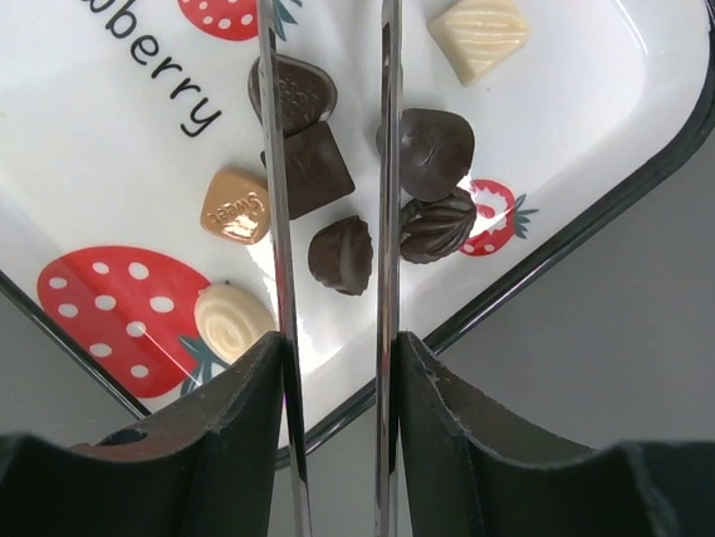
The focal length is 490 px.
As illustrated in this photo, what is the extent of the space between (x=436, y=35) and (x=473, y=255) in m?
0.083

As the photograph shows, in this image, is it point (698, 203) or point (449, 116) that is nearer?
point (449, 116)

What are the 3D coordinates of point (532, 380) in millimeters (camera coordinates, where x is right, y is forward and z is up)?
(77, 215, -49)

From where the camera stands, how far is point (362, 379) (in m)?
0.207

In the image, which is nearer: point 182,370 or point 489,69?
point 489,69

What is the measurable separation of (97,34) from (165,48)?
25 mm

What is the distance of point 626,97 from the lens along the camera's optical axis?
0.599 ft

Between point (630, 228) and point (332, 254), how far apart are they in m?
0.122

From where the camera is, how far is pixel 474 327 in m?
0.209

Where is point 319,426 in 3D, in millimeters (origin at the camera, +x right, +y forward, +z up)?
(-16, 207, -67)

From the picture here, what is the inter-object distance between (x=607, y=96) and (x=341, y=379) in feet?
0.496

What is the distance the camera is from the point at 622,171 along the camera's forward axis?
18.5cm

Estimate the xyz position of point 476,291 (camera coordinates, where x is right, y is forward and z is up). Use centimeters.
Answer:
(4.8, 19.7, -0.9)

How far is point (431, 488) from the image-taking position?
8.7cm

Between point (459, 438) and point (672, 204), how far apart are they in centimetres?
17.5

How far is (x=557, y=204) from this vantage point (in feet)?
0.627

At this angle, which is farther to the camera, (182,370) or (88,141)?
(182,370)

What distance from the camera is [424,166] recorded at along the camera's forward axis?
17.5 centimetres

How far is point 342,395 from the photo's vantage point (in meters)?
0.208

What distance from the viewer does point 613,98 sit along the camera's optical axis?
183mm

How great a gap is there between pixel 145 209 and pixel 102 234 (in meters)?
0.021
